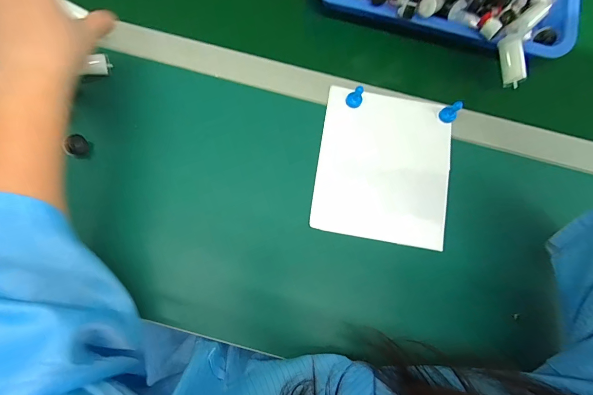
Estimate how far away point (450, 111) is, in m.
0.343
